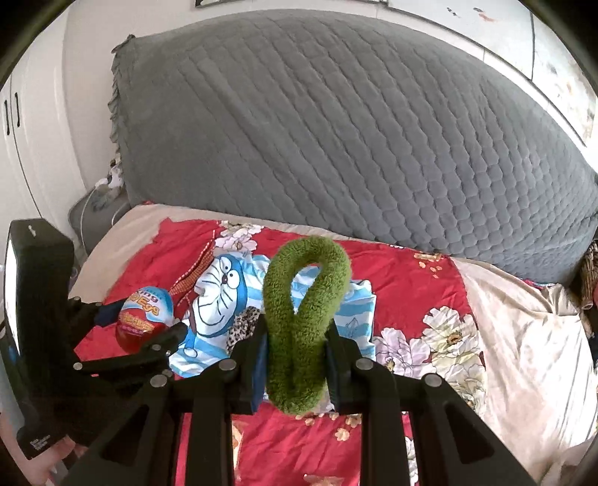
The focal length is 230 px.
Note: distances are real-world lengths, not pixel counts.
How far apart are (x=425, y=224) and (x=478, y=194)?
0.627ft

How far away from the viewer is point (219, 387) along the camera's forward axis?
0.062 metres

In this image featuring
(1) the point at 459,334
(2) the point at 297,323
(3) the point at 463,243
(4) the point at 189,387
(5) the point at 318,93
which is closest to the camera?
(4) the point at 189,387

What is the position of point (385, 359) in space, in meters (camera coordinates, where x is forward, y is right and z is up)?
(0.345, 0.150, -0.167)

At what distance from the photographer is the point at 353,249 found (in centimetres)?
52.2

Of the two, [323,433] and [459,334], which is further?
[459,334]

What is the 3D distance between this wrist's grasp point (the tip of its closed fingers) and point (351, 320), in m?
0.293

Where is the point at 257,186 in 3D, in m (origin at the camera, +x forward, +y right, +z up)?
(0.572, -0.103, 0.194)

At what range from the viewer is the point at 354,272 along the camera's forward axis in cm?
47.2

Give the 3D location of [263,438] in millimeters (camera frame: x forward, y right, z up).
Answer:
(260, -49, -260)

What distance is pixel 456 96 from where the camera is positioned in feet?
1.093

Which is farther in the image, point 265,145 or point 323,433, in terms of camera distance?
point 265,145

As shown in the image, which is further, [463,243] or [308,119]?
[463,243]

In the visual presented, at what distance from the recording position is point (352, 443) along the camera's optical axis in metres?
0.253

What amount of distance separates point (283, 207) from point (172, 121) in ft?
1.322

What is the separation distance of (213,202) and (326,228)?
0.328 m

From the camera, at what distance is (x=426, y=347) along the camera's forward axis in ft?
1.161

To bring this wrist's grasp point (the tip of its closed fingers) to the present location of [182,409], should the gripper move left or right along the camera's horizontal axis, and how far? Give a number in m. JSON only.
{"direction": "left", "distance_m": 0.040}

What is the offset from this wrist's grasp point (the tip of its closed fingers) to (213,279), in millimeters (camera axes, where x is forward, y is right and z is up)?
(271, -153, 3)

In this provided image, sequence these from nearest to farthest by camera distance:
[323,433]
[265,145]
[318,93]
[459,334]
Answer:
1. [323,433]
2. [459,334]
3. [318,93]
4. [265,145]

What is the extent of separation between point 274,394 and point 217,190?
60.0 cm

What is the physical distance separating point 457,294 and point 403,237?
0.230 m

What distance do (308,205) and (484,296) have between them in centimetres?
53.9

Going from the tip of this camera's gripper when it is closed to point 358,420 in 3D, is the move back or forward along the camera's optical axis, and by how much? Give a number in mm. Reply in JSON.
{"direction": "forward", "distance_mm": 151}

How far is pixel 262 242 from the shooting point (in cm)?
53.1

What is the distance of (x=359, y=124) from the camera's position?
440 millimetres

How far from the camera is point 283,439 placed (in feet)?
0.857
